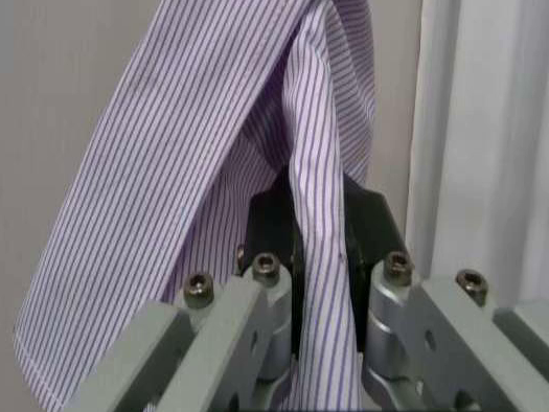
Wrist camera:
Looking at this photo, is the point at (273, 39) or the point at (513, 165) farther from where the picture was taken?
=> the point at (513, 165)
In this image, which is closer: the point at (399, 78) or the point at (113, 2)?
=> the point at (113, 2)
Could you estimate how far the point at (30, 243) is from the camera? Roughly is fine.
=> roughly 29 cm
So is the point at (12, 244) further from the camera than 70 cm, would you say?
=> no
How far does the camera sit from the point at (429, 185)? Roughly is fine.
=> roughly 48 cm
